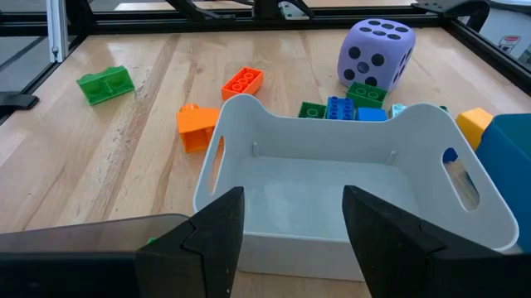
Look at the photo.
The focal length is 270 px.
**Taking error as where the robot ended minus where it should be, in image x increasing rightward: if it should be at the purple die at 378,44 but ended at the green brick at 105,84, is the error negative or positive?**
negative

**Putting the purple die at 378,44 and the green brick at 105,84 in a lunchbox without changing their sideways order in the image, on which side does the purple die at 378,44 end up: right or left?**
right

